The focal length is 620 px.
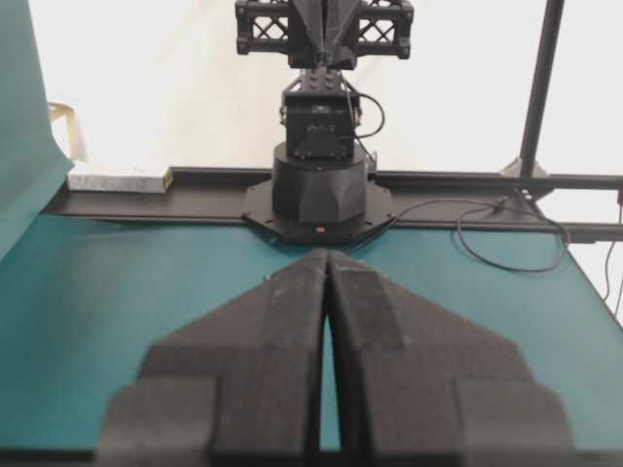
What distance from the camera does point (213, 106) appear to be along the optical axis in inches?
51.27

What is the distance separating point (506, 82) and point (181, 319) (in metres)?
0.891

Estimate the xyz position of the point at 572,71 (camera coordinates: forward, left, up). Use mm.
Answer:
(1166, -511, 301)

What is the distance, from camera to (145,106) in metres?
1.310

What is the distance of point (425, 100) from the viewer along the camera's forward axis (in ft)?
4.150

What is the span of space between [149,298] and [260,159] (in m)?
0.732

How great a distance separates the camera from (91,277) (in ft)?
2.306

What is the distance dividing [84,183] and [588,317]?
68.3 centimetres

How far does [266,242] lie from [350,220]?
0.113m

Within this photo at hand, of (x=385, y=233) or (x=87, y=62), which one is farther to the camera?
(x=87, y=62)

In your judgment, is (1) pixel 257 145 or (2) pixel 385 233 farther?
(1) pixel 257 145

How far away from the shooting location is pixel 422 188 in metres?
0.916

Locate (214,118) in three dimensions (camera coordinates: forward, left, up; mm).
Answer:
(1316, 187, 239)

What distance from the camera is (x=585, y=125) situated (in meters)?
1.217

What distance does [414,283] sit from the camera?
2.288 feet

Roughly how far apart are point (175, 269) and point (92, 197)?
24.1 centimetres

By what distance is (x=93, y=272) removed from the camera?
71.1cm

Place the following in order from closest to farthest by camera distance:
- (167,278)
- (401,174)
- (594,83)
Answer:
(167,278)
(401,174)
(594,83)

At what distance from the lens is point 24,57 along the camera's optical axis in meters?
0.771

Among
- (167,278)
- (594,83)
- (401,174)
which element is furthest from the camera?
(594,83)

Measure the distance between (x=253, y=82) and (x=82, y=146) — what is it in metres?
0.415

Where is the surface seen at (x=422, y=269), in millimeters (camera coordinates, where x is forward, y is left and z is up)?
(722, -140, -46)
